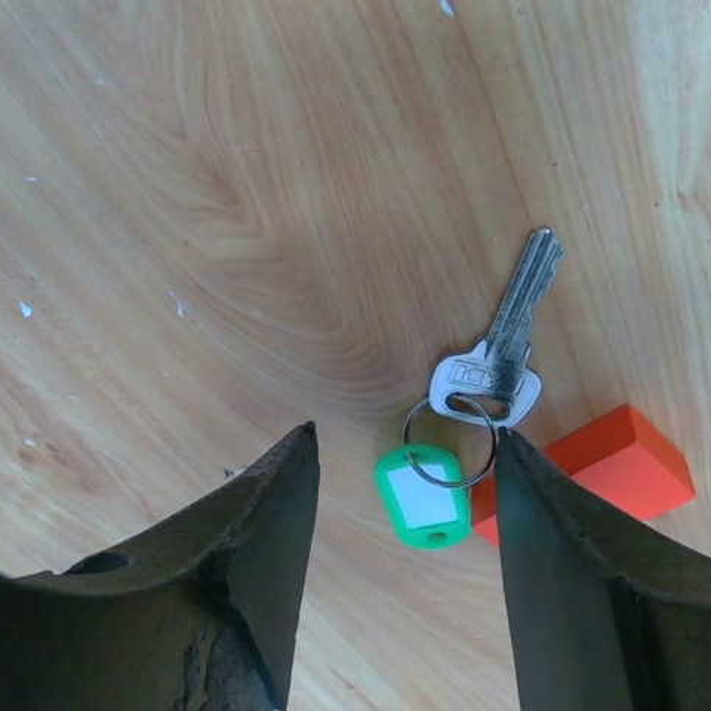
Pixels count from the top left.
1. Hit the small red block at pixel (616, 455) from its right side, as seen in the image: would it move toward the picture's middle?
yes
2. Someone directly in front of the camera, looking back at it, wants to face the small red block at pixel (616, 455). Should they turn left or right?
left
